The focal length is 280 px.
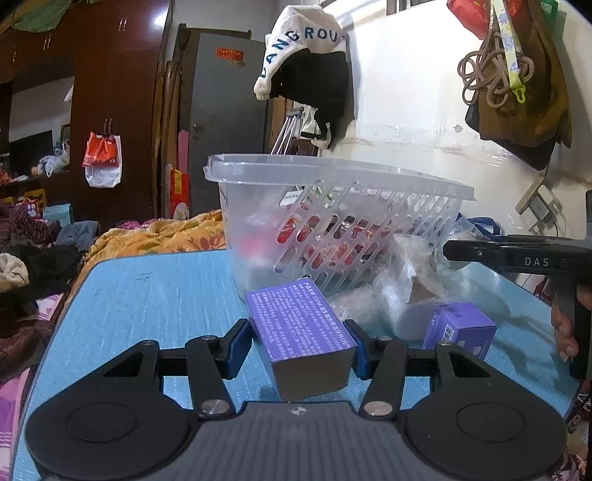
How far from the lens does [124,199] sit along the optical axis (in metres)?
1.952

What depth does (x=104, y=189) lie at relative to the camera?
6.044 ft

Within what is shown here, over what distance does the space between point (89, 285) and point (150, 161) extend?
2.137 metres

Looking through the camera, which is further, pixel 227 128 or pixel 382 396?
pixel 227 128

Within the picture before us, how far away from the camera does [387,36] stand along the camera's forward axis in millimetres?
906

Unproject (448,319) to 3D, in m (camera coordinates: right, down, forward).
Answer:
(0.101, 0.037, 0.161)

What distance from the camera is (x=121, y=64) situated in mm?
1455

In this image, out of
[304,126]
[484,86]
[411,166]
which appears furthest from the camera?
[304,126]

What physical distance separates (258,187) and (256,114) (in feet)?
8.750

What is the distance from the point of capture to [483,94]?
436 millimetres

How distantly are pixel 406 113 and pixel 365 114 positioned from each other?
0.284 m

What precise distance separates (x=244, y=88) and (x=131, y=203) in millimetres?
1501

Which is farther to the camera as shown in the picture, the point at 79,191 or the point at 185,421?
the point at 79,191

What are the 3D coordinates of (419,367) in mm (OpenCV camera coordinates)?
(43, 36, 85)

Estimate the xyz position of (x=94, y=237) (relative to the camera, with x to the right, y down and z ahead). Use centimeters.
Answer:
(-95.2, -12.0, 104.8)

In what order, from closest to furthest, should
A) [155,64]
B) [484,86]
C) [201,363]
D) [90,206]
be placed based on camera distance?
[201,363]
[484,86]
[155,64]
[90,206]

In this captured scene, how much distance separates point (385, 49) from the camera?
3.086 ft

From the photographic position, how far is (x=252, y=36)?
211.0cm

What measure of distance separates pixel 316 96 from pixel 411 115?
1.686 ft

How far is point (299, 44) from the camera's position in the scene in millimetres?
1021

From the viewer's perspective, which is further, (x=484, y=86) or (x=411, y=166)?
(x=411, y=166)

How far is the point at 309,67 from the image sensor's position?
112.5 cm

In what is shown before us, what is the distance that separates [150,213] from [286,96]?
156.2 centimetres
